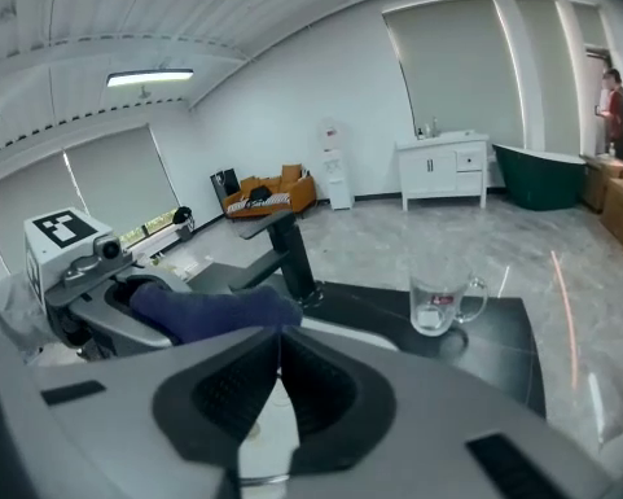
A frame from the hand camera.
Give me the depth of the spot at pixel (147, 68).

Approximately 1.4 m.

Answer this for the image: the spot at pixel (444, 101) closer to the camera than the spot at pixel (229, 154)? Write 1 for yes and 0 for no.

1

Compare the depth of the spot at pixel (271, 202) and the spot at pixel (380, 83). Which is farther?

The spot at pixel (271, 202), it's more distant.

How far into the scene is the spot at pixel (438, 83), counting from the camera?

1.7 m, roughly.

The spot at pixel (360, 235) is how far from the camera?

It's 2.1 m away.

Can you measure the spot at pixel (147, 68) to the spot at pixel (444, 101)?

They're about 3.9 m apart.

